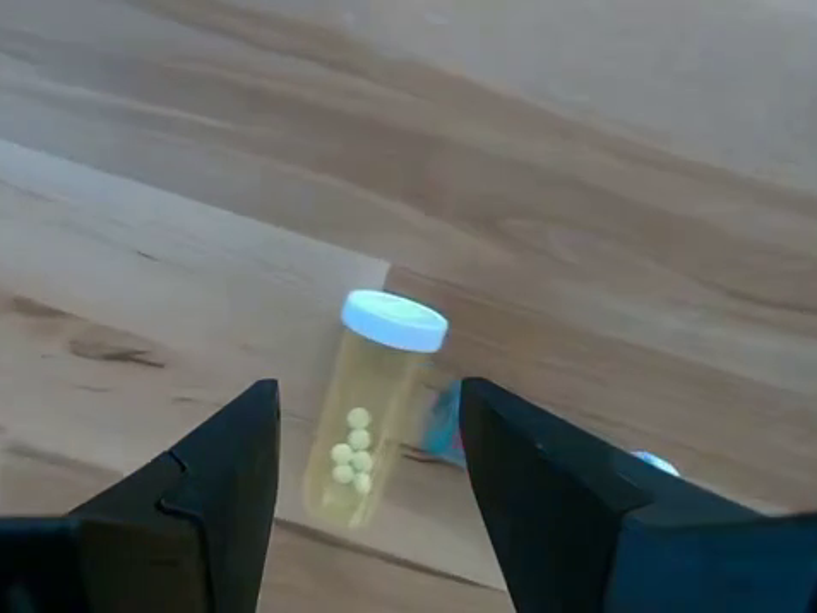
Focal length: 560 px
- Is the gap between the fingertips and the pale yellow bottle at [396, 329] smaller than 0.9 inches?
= no
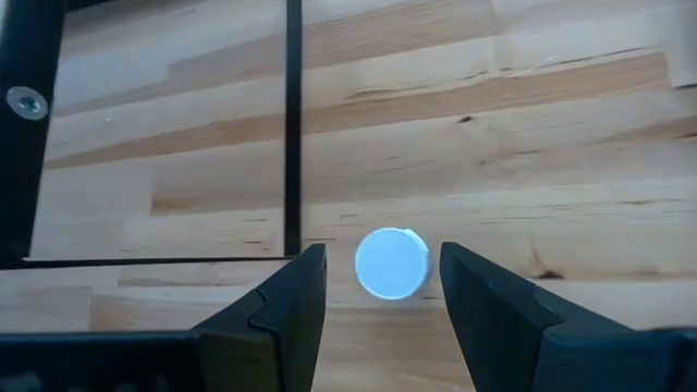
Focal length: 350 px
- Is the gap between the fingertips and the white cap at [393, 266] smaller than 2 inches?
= yes
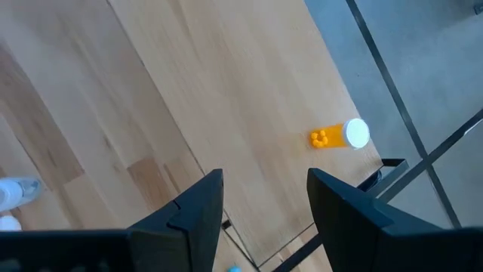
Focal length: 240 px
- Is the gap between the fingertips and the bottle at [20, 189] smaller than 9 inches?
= no
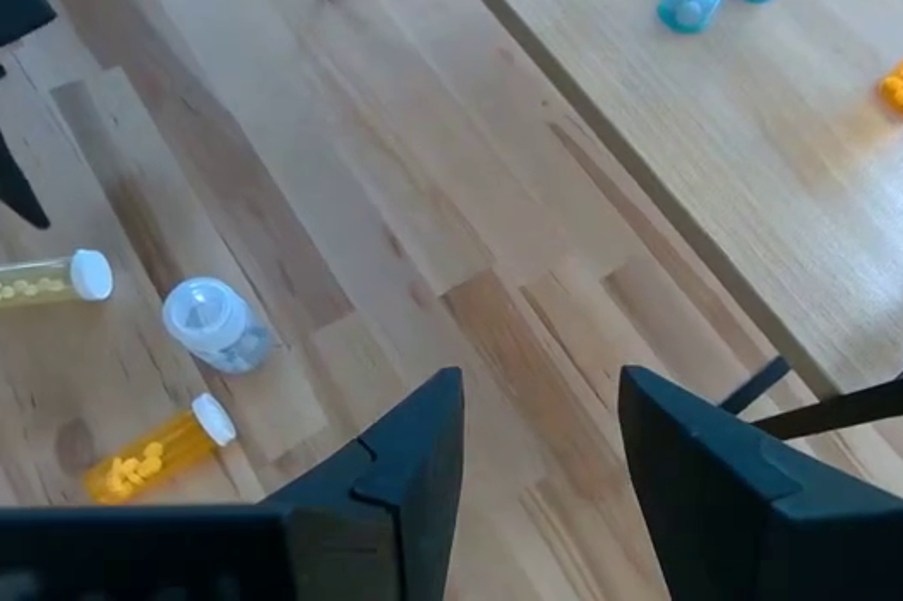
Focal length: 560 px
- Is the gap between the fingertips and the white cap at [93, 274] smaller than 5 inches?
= no
